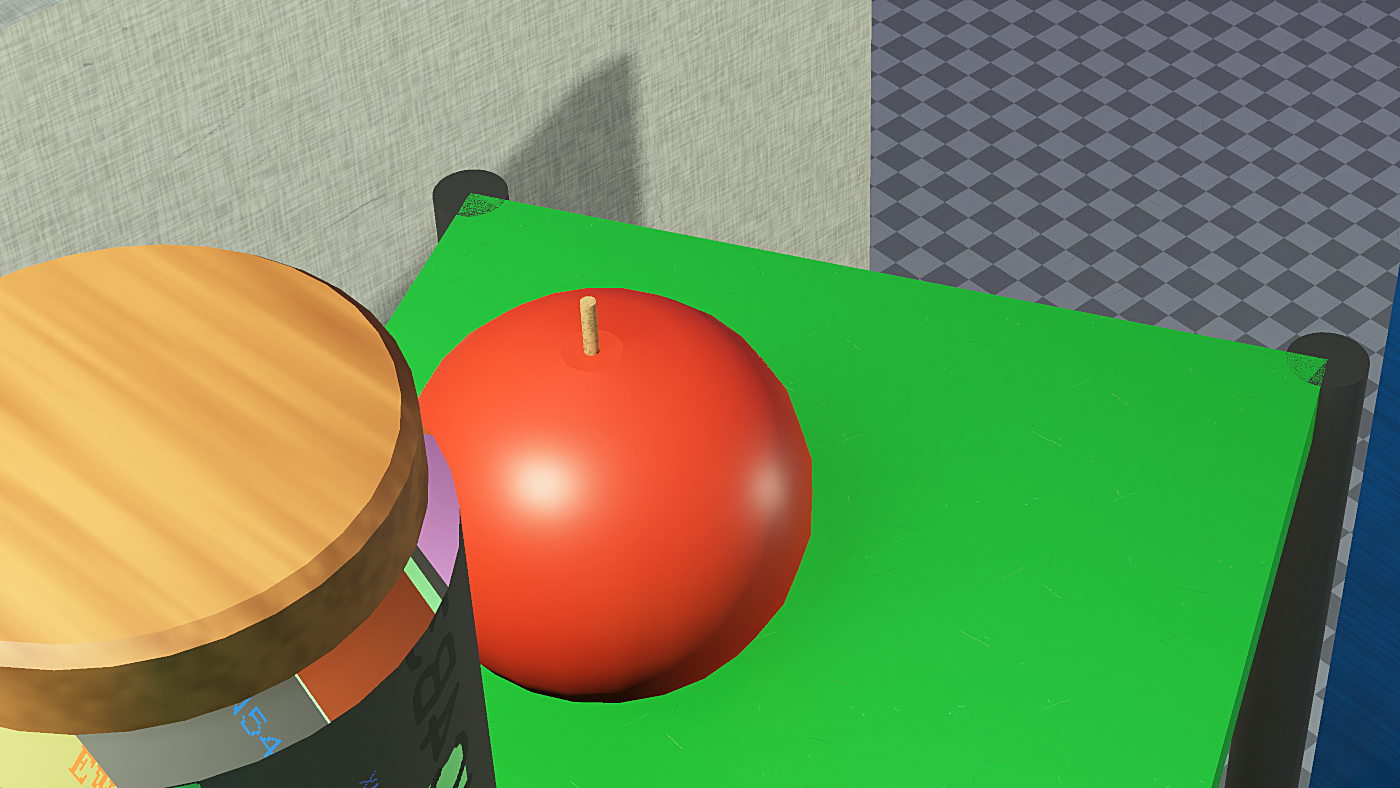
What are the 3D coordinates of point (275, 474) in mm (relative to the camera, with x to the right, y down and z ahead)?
(-50, 9, 330)

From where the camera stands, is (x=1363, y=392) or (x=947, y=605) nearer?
(x=947, y=605)

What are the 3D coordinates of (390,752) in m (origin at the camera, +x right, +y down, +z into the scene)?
(-0.037, 0.043, 0.341)

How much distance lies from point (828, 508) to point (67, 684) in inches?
8.42

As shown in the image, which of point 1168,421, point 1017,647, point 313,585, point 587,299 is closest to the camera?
point 313,585

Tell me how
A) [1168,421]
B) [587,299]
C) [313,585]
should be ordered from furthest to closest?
[1168,421] > [587,299] > [313,585]

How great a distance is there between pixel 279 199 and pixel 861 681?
25.30 inches

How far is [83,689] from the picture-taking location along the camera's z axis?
1.030 ft

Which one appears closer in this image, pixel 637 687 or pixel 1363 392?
pixel 637 687

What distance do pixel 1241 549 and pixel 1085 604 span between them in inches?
1.22

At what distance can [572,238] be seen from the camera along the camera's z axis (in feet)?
1.848

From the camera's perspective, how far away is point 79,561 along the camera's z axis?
0.321 meters

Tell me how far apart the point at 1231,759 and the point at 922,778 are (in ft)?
0.549

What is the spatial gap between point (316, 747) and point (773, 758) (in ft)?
0.483

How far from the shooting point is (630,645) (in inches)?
17.30

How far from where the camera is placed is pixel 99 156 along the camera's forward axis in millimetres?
1006

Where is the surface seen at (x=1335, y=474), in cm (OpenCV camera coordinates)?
(12.2, 1.5, 54.0)

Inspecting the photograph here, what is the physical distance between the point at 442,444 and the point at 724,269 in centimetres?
12.5

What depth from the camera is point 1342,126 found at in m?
2.977

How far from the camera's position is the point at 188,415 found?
33.8 cm

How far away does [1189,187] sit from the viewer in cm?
291.2

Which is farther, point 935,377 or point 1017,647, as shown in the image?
point 935,377

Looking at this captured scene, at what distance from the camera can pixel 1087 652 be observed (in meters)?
0.478
